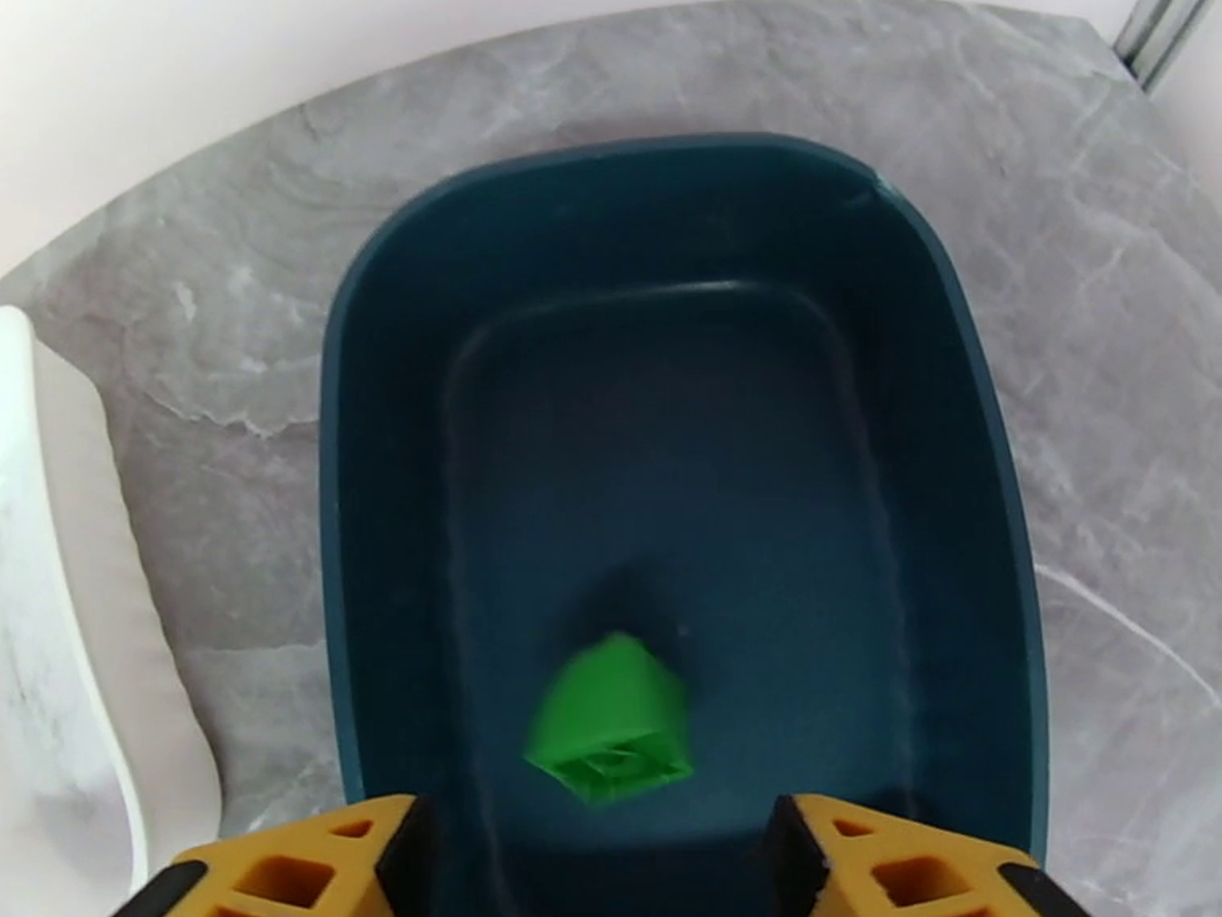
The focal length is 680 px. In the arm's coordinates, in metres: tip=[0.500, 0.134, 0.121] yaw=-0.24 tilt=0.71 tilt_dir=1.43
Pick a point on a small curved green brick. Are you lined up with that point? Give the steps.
Small curved green brick: at (608, 734)
Where the gripper would land if lowered straight down: (630, 752)
Error right in the image ~ -0.005 m
Error up in the image ~ 0.005 m
Image right, in the arm's axes = (cos(yaw), sin(yaw)) = (cos(-0.24), sin(-0.24)) = (0.971, -0.238)
Image up, in the arm's axes = (-sin(yaw), cos(yaw)) = (0.238, 0.971)
Move = error right * image right + error up * image up = -0.005 * (0.971, -0.238) + 0.005 * (0.238, 0.971) = (-0.004, 0.006) m
Target = tip + move = (0.500, 0.134) + (-0.004, 0.006) = (0.496, 0.140) m
Distance to move = sqrt((-0.004)**2 + 0.006**2) = 0.007 m
Lined up (within 0.02 m)? 0.007 < 0.02, so yes
